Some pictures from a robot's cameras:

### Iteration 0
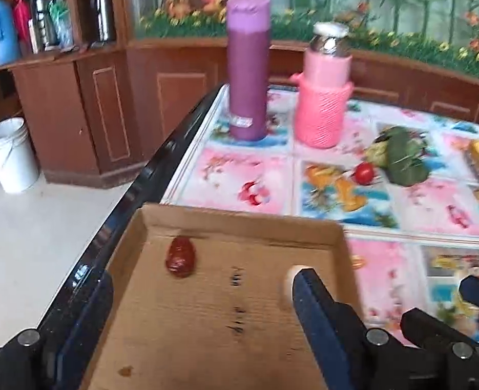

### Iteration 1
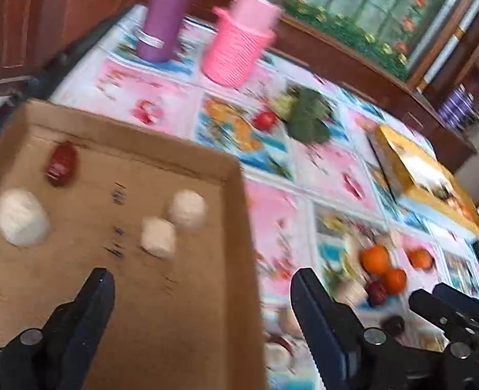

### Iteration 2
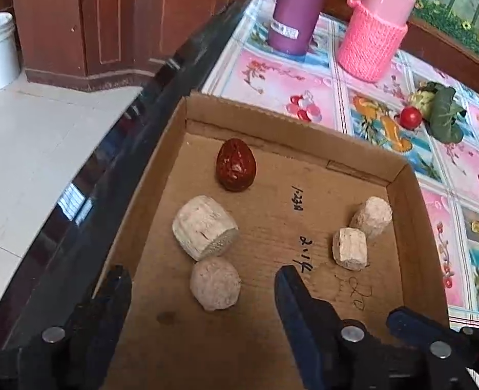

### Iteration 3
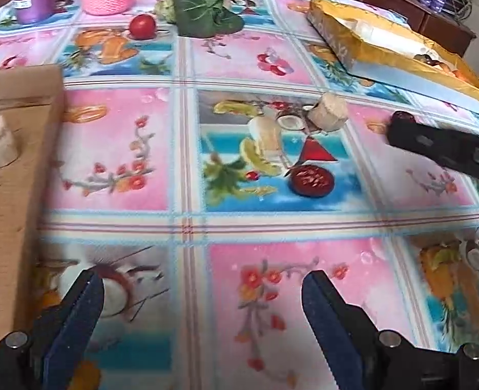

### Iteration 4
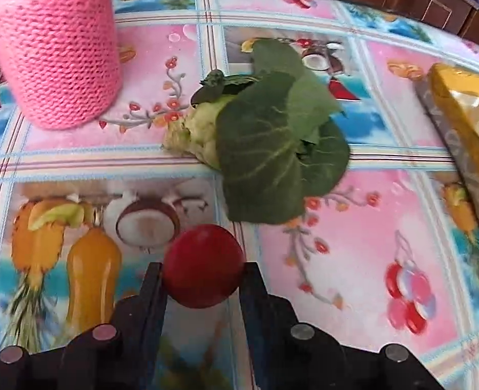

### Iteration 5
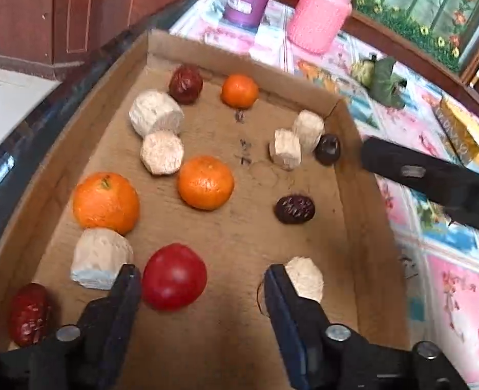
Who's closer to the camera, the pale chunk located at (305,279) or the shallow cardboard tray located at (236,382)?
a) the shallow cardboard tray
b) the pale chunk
a

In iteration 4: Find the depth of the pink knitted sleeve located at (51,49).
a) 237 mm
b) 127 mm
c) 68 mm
b

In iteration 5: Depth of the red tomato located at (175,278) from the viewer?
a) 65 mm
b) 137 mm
b

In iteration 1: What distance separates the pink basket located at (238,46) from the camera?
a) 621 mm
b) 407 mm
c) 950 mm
b

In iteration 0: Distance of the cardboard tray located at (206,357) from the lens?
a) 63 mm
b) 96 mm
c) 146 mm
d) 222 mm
d

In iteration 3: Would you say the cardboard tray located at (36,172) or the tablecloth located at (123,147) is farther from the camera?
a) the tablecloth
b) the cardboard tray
a

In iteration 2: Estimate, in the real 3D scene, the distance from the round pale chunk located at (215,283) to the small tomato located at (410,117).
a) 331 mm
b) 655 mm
a

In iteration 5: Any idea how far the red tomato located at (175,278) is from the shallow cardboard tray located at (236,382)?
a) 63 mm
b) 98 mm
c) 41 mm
a

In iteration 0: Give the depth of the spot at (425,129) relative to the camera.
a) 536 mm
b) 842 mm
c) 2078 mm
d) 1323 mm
a

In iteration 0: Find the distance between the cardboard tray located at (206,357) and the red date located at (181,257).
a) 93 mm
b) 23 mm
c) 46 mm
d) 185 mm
a

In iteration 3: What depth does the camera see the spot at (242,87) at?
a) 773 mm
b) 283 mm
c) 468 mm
b

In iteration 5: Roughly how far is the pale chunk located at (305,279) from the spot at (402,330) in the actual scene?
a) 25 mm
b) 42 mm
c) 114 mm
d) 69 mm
d

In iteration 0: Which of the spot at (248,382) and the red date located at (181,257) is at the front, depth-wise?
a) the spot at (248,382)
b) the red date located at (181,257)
a

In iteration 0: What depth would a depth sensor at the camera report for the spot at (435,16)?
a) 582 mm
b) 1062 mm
b

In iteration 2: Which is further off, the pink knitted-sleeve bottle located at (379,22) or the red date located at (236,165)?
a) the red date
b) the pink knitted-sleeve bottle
b

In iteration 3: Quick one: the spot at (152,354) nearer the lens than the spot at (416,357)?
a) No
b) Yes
a

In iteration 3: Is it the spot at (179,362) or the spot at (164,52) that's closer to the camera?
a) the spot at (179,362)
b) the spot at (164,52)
a

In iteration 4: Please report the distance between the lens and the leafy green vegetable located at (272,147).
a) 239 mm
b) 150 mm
b

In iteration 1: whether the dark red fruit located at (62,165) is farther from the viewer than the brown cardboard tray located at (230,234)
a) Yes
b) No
b

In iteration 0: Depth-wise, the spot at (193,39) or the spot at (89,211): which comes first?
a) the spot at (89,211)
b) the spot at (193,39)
b

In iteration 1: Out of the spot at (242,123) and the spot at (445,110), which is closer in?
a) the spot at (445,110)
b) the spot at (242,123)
b

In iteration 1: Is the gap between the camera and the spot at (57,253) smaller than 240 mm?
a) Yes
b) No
a

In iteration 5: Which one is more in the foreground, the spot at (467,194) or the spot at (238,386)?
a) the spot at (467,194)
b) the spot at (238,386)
a

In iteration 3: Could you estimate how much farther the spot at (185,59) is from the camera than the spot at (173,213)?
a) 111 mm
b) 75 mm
a

